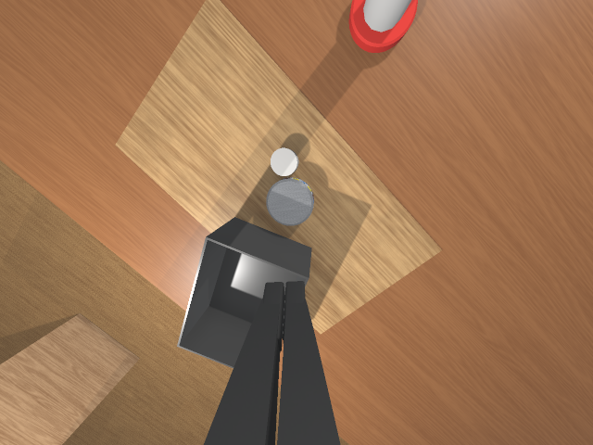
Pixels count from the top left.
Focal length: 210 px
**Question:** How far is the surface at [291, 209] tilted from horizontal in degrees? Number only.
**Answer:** 0

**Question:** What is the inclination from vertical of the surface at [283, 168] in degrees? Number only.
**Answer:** 90

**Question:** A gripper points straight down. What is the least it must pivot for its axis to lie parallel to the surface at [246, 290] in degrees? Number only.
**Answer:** 90

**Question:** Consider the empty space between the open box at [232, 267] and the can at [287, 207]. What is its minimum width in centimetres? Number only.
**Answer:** 3

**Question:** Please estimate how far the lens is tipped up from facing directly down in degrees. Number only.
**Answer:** 18

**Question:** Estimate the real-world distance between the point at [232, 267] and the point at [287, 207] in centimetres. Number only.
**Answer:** 19

